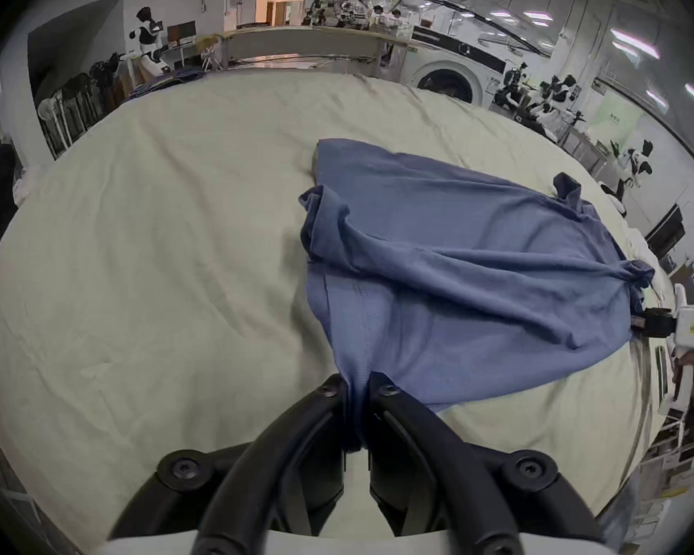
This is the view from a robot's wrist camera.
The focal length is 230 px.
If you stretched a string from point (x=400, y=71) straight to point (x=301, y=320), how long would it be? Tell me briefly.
Roughly 142.1 cm.
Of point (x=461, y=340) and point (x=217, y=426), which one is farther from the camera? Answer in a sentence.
I think point (x=461, y=340).
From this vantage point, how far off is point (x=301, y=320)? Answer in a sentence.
It's about 14.7 cm away.
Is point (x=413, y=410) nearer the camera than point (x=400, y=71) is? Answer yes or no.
Yes
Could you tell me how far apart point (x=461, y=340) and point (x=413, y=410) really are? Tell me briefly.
Around 9.9 cm, point to point.
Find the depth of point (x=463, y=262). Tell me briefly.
Close to 17.3 cm.
